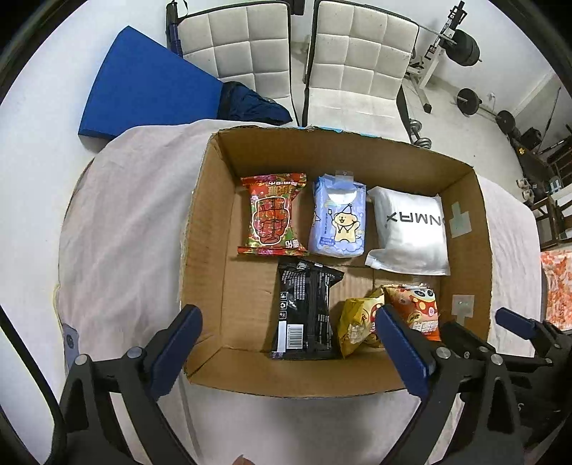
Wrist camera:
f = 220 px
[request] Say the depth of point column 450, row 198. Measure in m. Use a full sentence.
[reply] Seen from the camera, point column 450, row 198 lies at a depth of 0.259 metres.
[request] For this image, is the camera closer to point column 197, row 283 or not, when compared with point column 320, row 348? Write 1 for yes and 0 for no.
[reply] 1
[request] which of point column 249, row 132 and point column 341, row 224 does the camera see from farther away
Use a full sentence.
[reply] Comparing how far point column 249, row 132 and point column 341, row 224 are from the camera, the farther is point column 341, row 224.
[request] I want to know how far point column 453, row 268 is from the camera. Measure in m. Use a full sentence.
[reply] From the lens, point column 453, row 268 is about 0.248 metres away.
